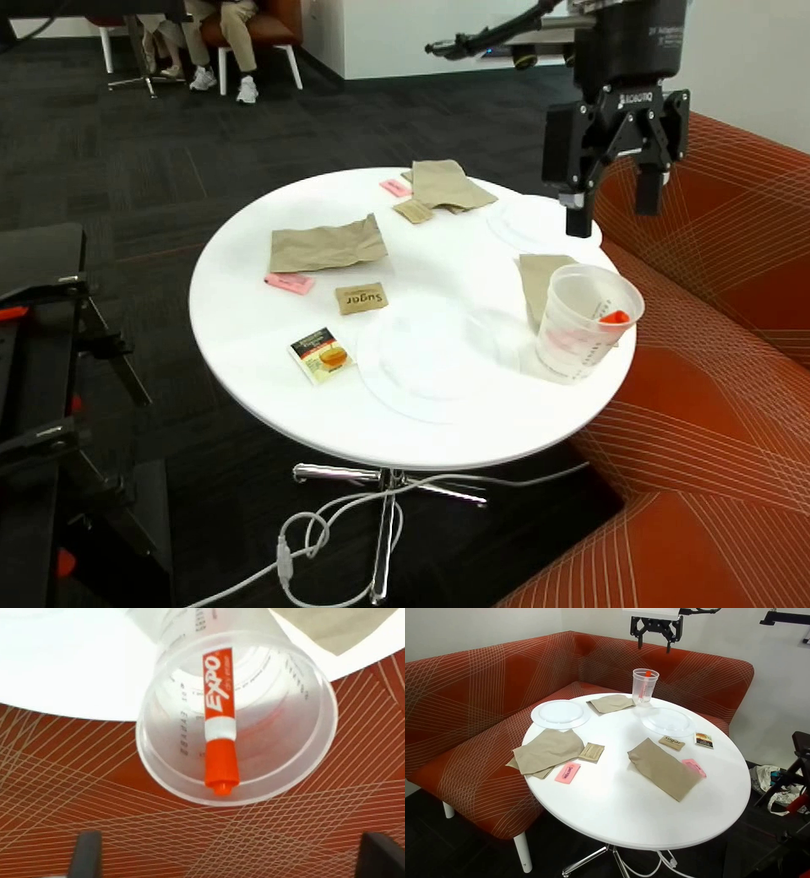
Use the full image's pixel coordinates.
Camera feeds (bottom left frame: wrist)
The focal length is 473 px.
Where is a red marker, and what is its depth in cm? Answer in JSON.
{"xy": [218, 691], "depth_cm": 25.3}
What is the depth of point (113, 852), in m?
0.84
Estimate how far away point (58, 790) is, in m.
0.74
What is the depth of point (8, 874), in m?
0.89
